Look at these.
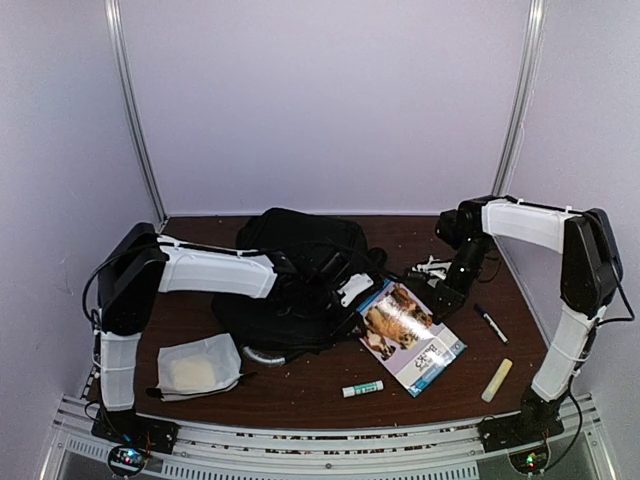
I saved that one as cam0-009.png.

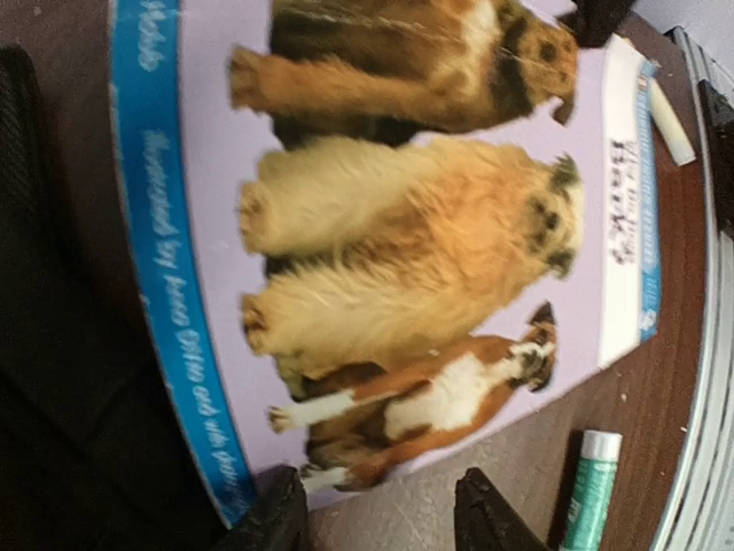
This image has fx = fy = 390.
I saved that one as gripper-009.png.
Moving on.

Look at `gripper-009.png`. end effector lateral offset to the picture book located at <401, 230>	right 0.5 cm
